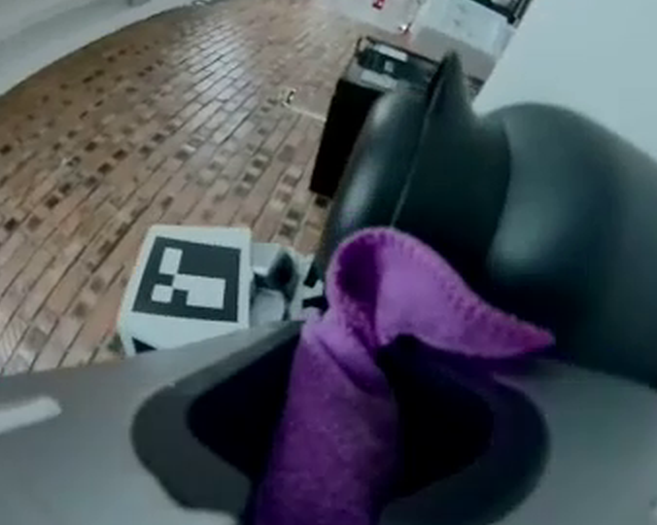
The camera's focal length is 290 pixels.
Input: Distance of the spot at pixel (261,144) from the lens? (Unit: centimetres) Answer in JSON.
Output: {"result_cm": 94.9}
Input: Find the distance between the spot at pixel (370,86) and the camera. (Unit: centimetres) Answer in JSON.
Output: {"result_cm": 55.0}
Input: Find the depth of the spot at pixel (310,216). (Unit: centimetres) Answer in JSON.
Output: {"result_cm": 85.7}
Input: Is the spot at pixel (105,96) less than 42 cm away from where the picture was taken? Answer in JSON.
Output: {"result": false}
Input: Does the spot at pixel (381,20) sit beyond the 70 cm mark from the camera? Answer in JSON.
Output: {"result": true}
